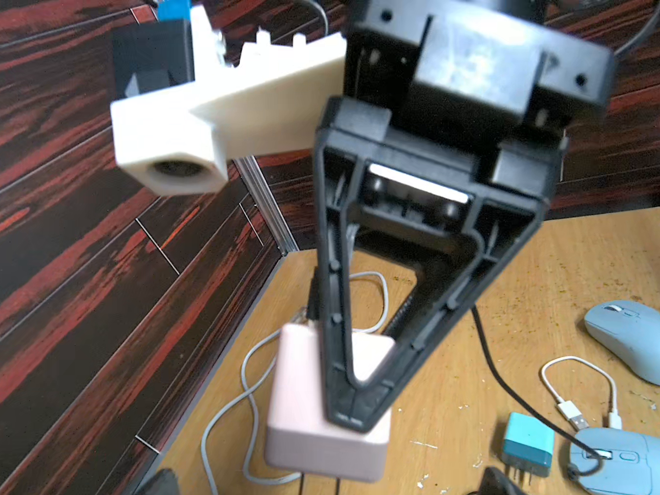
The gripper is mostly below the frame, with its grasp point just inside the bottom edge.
How far does the TCP still need to travel forward to reach the level of the pink charger @ column 323, row 421?
about 0.5 in

Is the gripper lined up with the pink charger @ column 323, row 421 to within 0.8 in? Reply YES or NO.
YES

